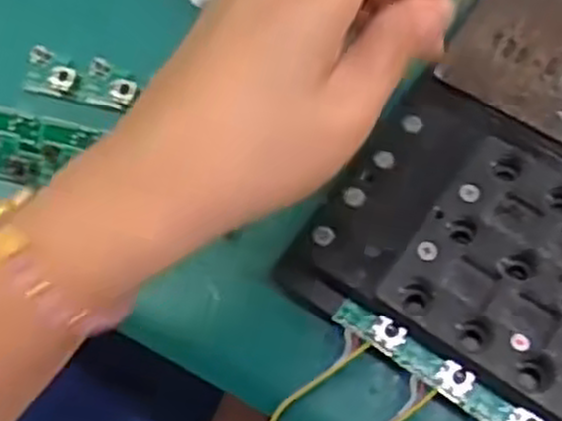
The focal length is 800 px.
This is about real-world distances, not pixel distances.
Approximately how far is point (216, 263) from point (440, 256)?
98mm

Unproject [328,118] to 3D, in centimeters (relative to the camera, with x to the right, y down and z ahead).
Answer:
(1.5, -2.8, 24.8)

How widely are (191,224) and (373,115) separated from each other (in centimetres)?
6.8

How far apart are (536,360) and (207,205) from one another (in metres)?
0.126

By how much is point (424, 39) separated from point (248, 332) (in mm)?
143

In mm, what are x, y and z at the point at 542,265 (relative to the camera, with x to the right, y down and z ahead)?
(95, 20, 277)

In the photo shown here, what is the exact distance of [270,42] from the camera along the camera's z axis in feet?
0.782

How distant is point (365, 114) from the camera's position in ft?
0.839

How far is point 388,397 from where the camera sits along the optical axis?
301 millimetres

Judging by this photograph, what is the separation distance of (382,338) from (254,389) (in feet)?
0.232

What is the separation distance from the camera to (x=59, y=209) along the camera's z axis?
0.243 metres

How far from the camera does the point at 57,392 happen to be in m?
0.745

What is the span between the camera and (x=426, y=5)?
0.264 metres

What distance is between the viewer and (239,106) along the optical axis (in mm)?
236

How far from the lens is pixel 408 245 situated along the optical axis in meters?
0.286

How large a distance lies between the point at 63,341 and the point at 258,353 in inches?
4.11

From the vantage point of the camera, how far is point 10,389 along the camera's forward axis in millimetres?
258

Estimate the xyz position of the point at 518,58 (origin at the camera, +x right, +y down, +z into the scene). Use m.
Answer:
(0.097, -0.062, 0.318)
